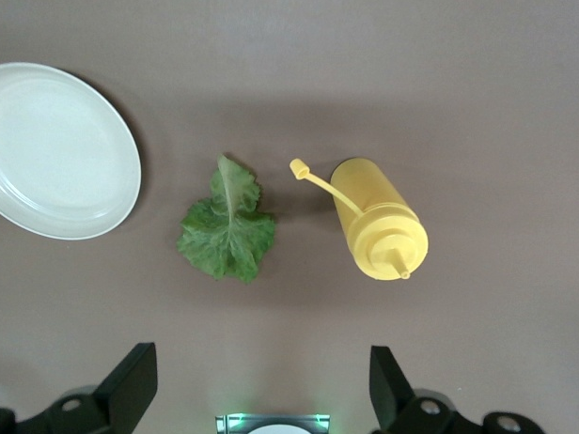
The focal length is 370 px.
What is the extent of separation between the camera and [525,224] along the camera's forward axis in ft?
1.540

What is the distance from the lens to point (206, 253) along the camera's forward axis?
1.529 feet

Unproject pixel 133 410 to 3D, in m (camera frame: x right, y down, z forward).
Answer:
(-0.055, 0.068, 0.126)

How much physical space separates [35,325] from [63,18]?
16.62 inches

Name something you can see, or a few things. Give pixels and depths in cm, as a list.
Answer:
- lettuce leaf (226, 225): 44.5 cm

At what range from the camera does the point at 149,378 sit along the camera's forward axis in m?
0.142

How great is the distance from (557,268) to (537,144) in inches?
7.56

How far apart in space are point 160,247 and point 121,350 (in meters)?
0.200

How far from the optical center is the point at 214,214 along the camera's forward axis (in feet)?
1.481

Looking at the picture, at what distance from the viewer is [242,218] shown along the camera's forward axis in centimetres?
43.8

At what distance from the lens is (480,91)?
399mm

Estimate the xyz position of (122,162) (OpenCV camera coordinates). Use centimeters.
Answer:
(-19.4, -6.4, 42.2)

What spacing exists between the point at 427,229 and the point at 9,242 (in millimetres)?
545

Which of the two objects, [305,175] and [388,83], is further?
[388,83]

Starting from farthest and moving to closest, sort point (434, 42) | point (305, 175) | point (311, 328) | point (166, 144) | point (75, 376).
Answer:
point (75, 376)
point (311, 328)
point (166, 144)
point (434, 42)
point (305, 175)

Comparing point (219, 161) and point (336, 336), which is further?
point (336, 336)

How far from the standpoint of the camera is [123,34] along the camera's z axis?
14.62 inches

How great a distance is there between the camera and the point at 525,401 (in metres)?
0.613
